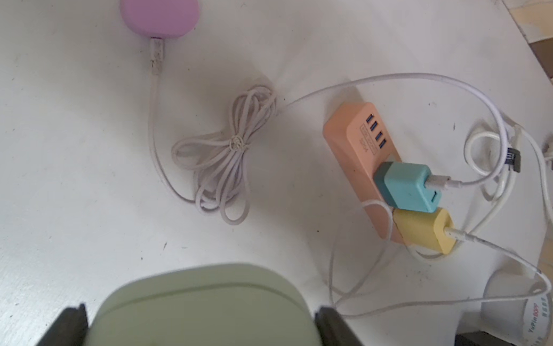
How distant is the teal charger at [405, 185] from the yellow charger at [423, 230], in cm? Return JSON.

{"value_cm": 5.5}

Q: distance between the orange power strip at [351, 132] and the purple case at [159, 4], in cm? Return JSON.

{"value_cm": 21.6}

Depth to the orange power strip at [351, 132], please. I need it in cm. Return JSON.

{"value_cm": 37.2}

